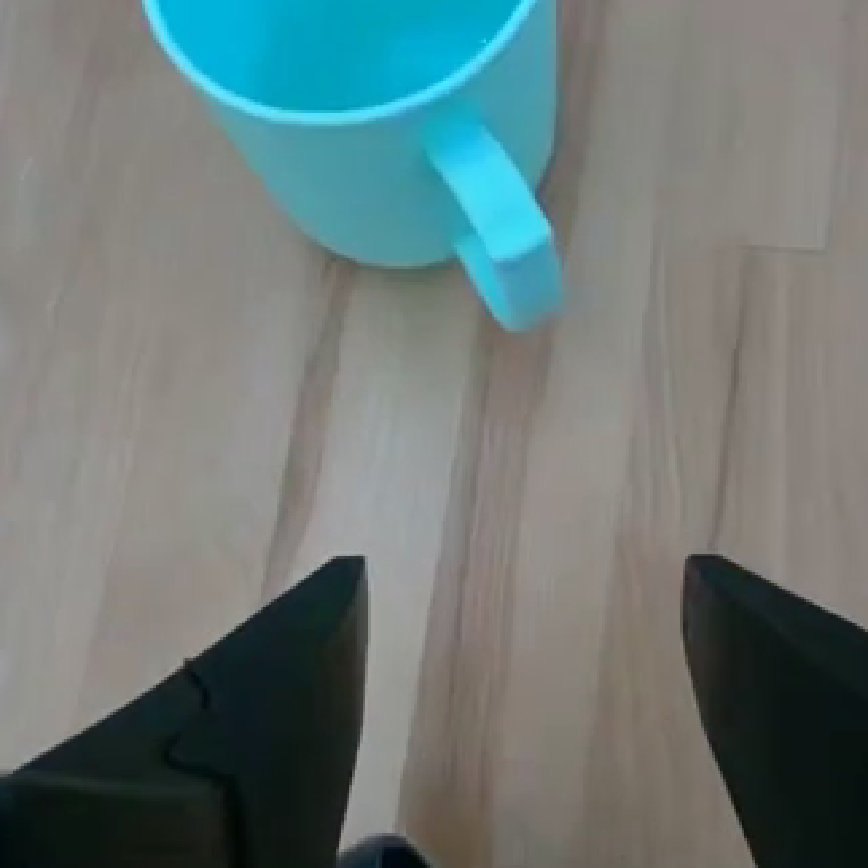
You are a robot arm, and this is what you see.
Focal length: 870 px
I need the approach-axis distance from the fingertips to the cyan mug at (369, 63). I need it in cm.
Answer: 16.9 cm along the approach axis.
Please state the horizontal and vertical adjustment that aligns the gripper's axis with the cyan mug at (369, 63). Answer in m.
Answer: It's 0.033 m to the left and 0.074 m up.
